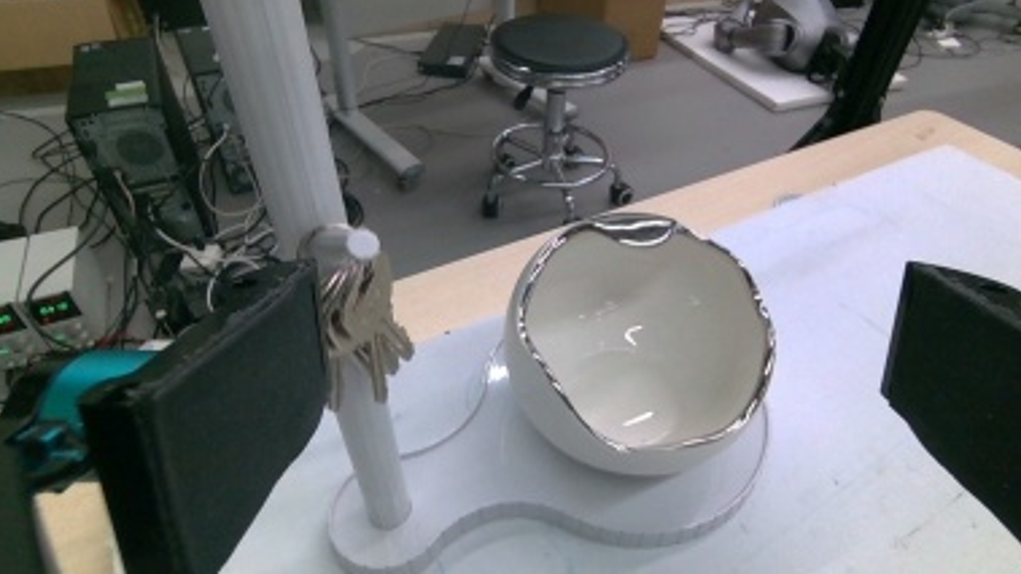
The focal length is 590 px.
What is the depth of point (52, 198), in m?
1.513
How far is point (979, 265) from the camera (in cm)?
48.0
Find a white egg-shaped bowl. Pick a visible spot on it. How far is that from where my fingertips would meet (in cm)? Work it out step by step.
Where the fingertips would meet: pixel (597, 289), depth ≈ 11.4 cm
White egg-shaped bowl: pixel (639, 348), depth ≈ 34.9 cm
Forward = object depth - fingertip depth = 34.9 - 11.4 = 23.5 cm
Right of the fingertips ≈ 4.6 cm
Down from the fingertips ≈ 5.1 cm
Straight-line distance = sqrt(forward^2 + right^2 + down^2) = sqrt(23.5^2 + 4.6^2 + 5.1^2) = 24.5 cm
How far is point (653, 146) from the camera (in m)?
1.876
